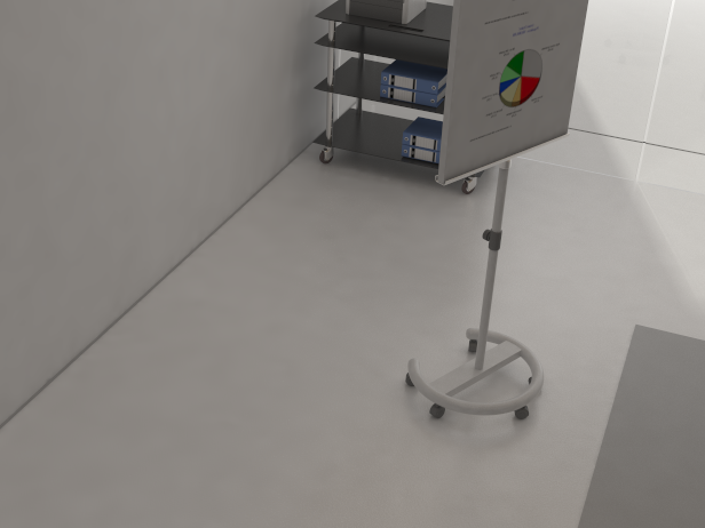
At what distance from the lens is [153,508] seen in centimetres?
347

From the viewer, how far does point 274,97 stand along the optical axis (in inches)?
214

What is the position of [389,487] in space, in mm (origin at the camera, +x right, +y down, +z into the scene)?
(132, 795, 3587)

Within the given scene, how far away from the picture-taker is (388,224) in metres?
5.24

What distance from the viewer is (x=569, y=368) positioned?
423cm

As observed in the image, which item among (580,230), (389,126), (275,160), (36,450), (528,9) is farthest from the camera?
(389,126)

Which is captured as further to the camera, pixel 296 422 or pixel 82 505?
pixel 296 422

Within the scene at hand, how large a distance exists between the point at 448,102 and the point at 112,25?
4.74 ft

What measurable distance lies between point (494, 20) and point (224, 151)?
2.14 m

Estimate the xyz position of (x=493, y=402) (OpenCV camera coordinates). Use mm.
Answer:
(539, 531, 3836)

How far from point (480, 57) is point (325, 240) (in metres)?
2.01

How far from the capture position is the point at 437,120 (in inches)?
226

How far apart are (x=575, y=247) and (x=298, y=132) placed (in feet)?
5.74

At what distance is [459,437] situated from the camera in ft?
12.6

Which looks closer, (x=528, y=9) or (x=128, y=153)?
(x=528, y=9)

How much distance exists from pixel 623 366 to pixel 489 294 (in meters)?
0.82

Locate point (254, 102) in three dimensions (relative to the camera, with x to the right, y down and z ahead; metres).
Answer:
(-0.49, -0.82, 5.22)

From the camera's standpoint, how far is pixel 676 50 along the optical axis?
5.37 m

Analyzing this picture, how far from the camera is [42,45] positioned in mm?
3559

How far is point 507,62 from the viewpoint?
3317 mm

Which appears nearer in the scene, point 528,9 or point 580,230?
point 528,9

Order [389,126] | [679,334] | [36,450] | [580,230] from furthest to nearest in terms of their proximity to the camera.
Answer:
[389,126] > [580,230] > [679,334] > [36,450]

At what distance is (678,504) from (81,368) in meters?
2.36
